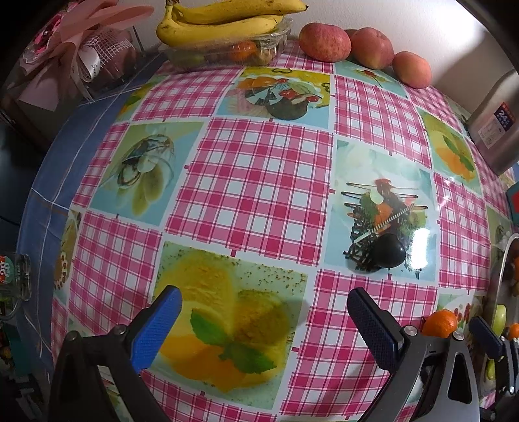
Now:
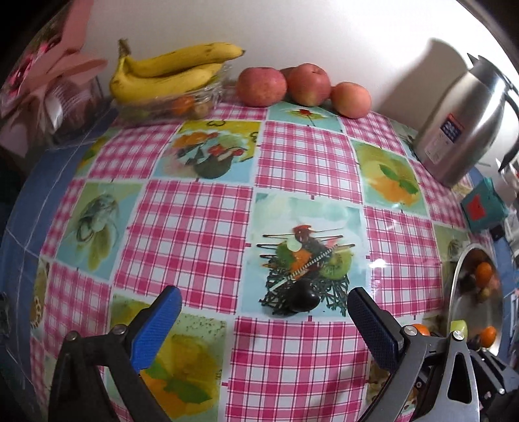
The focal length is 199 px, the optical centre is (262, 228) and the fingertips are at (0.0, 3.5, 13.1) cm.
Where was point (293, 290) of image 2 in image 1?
[378, 244]
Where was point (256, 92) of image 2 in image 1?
[322, 45]
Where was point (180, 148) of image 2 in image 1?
[246, 89]
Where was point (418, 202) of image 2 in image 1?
[475, 180]
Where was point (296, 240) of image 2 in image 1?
[378, 193]
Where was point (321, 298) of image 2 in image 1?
[405, 255]
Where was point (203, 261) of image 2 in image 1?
[282, 204]
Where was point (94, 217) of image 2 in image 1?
[141, 158]
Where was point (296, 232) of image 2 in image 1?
[378, 185]
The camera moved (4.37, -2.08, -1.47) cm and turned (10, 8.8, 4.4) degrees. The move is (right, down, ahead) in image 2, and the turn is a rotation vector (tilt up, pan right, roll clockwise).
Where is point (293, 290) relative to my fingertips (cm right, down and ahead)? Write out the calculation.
In image 1: (378, 244)
Lens distortion: too large to triangulate
Depth by eye ≈ 14.7 cm
Right of the camera ≈ 2.4 cm
Down from the camera ≈ 4.8 cm
Offset = (right, down, depth) - fingertips = (2.4, 4.8, 14.7) - (0.0, 3.5, 13.1) = (2.4, 1.3, 1.6) cm
If I closed now, would that point be between the fingertips? maybe
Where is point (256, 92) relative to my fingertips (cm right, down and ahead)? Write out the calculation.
In image 1: (322, 45)
Lens distortion: too large to triangulate
Depth by eye ≈ 24.4 cm
Right of the camera ≈ -1.0 cm
Down from the camera ≈ -20.1 cm
Offset = (right, down, depth) - fingertips = (-1.0, -20.1, 24.4) - (0.0, 3.5, 13.1) = (-1.0, -23.6, 11.3) cm
If I closed now, would that point be between the fingertips? no
